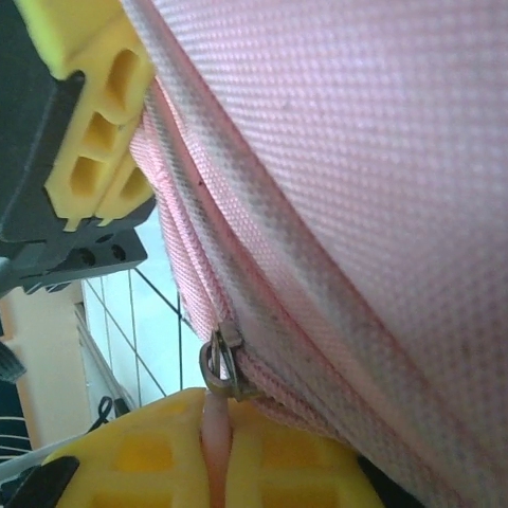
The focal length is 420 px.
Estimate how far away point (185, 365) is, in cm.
30.4
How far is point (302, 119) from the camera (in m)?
0.057
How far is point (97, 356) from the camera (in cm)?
59.4
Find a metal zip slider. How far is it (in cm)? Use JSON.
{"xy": [225, 341], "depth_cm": 7.7}
